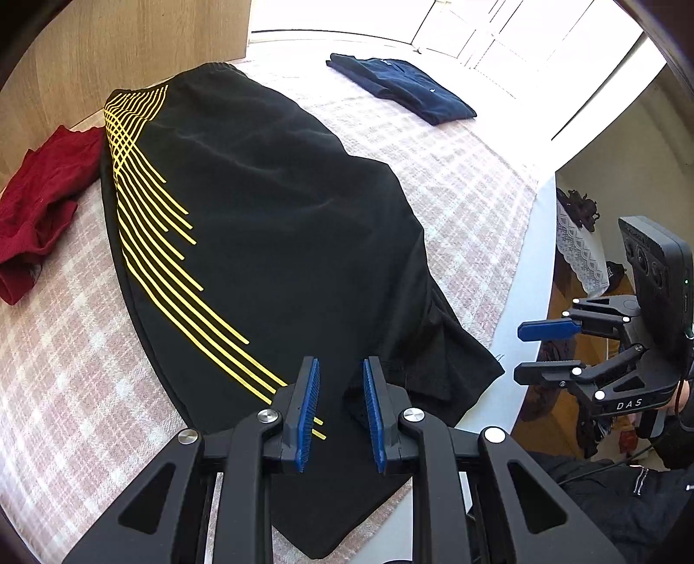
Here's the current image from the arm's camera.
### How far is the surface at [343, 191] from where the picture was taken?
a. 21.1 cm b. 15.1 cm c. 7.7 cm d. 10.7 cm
a

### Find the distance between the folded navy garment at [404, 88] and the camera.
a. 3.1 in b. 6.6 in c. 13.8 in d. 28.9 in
c

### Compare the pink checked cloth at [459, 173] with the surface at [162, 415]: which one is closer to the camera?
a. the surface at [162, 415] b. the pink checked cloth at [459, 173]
a

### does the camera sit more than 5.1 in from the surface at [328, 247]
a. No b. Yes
b

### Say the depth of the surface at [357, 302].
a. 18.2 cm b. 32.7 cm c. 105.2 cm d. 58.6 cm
a

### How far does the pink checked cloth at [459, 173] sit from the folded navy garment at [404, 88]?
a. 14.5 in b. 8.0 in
b

